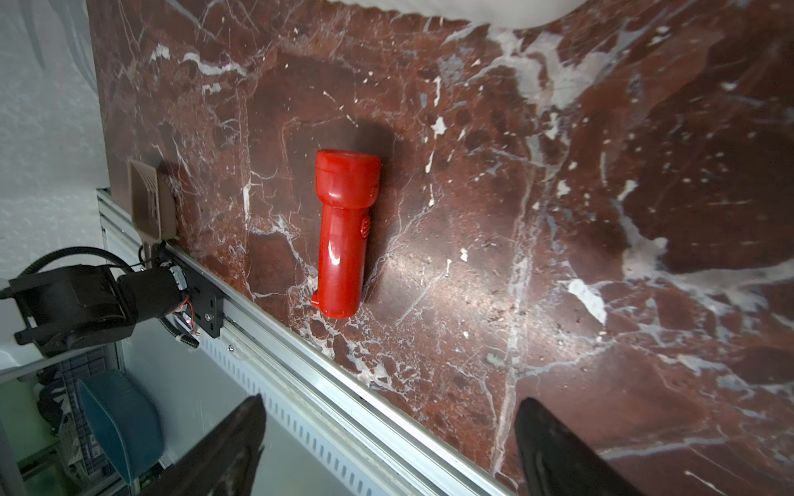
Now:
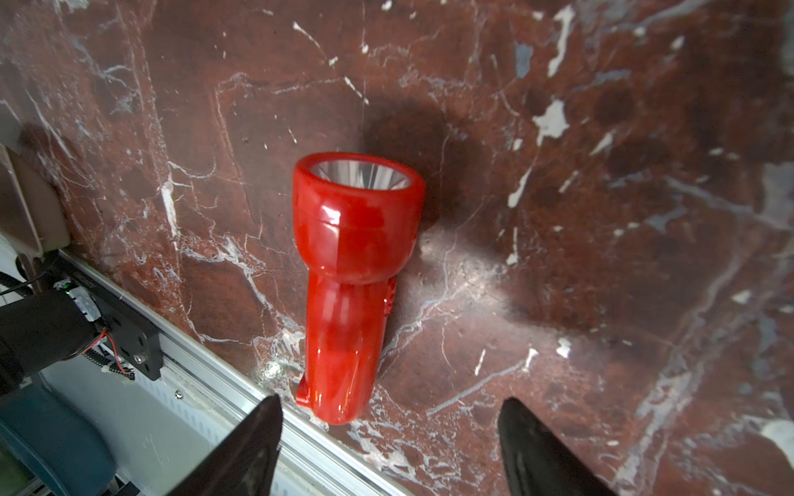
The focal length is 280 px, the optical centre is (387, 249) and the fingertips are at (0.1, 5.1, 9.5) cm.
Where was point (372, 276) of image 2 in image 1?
[354, 204]
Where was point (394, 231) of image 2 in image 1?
[360, 178]
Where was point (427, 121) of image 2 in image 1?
[385, 133]
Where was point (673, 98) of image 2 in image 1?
[484, 111]
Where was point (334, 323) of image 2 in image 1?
[334, 236]
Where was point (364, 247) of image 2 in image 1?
[349, 185]
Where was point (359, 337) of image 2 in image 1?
[349, 245]
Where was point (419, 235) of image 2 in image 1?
[382, 190]
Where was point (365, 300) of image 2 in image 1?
[351, 219]
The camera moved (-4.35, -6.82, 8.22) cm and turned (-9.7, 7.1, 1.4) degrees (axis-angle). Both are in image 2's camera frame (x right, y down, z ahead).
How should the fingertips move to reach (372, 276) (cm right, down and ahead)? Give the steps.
Same point in image 1: (354, 204)
Lens distortion: small
Without the rotation = (354, 204) rotated by (9.7, -7.1, -1.4) degrees = (314, 153)
Shift in y = 153 − 276 = -123 px
Pixels from centre = 153 − 249 = -96 px
Depth = (focal length × move down − pixels from centre × move ahead) / shift = (280 × (-6.82) − (-96) × 8.22) / (-123) = (-1909.6 − (-789.12)) / (-123) = -1120.48 / (-123) = 9.1 cm
Right of the camera = (x − centre x) × depth / focal length = (372 − 387) × 9.1 / 280 = -0.5 cm
Down from the camera = (y − centre y) × depth / focal length = (276 − 249) × 9.1 / 280 = 0.9 cm
Offset = (right, down, depth) − fingertips = (-0.5, 0.9, 9.1) − (0.1, 5.1, 9.5) = (-0.6, -4.2, -0.4) cm
Would the fingertips close on that exact spot? no
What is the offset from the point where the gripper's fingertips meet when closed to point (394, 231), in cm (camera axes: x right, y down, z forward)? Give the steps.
Same point in image 1: (360, 178)
Lens distortion: small, but non-square pixels can throw off triangulation
Depth ≈ 8.9 cm
Right of the camera = (x − centre x) × depth / focal length = (394 − 387) × 8.9 / 280 = 0.2 cm
Down from the camera = (y − centre y) × depth / focal length = (231 − 249) × 8.9 / 280 = -0.6 cm
Offset = (right, down, depth) − fingertips = (0.2, -0.6, 8.9) − (0.1, 5.1, 9.5) = (0.1, -5.7, -0.6) cm
Would the fingertips close on that exact spot? no
